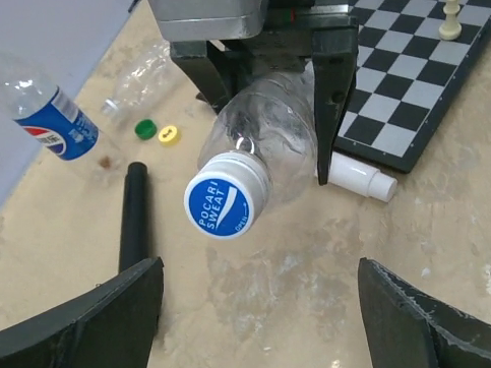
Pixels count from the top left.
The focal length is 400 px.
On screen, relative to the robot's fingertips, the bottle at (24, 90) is higher.
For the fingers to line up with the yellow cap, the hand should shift 14.3 centimeters to the left.
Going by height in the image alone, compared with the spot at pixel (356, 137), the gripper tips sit lower.
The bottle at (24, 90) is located 39.6 centimeters from the end effector's fingertips.
